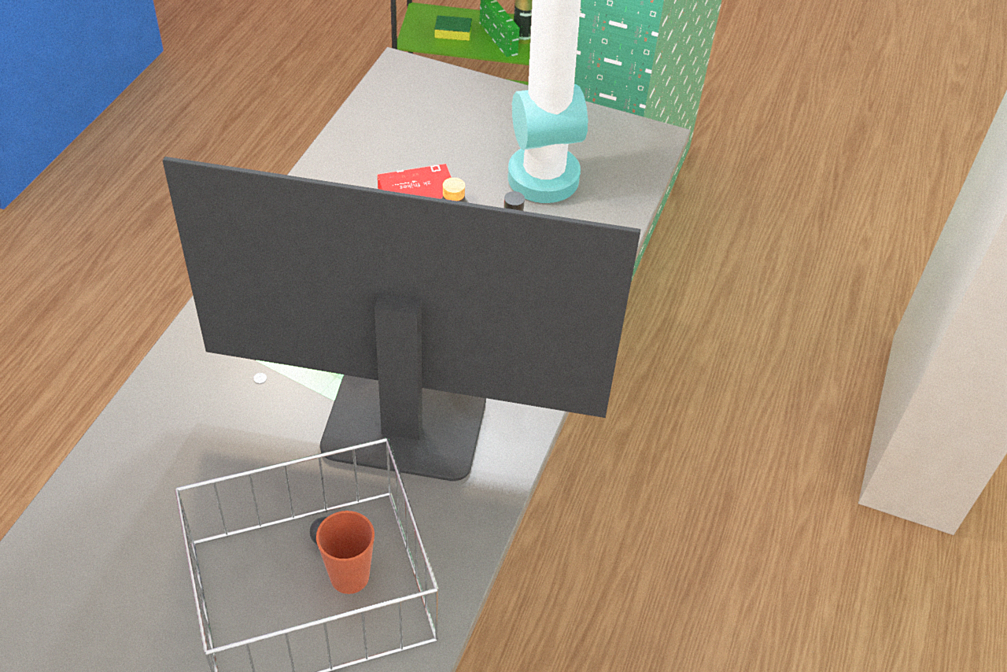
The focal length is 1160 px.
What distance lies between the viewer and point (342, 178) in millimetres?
2043

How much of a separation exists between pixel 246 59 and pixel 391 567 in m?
2.62

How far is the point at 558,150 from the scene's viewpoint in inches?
77.68

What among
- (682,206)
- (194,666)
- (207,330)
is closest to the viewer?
(194,666)

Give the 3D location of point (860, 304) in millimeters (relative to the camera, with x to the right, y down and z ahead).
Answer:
(978, -85, 3171)

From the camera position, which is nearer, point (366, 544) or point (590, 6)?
point (366, 544)

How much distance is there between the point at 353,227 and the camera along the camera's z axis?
1403 millimetres

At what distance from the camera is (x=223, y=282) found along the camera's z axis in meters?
1.52

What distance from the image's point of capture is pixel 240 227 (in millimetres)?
1437

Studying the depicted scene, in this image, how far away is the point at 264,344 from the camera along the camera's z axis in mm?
1604

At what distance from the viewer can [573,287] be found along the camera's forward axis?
141.6cm

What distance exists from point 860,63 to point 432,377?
9.299 ft

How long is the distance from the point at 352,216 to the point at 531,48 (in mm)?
611

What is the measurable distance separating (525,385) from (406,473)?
0.22m

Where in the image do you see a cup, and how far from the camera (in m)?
[346, 543], 1.515 m

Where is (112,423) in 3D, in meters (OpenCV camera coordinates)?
(-0.565, 0.127, 1.673)

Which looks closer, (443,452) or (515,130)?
(443,452)

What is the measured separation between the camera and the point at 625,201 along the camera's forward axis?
6.686 ft
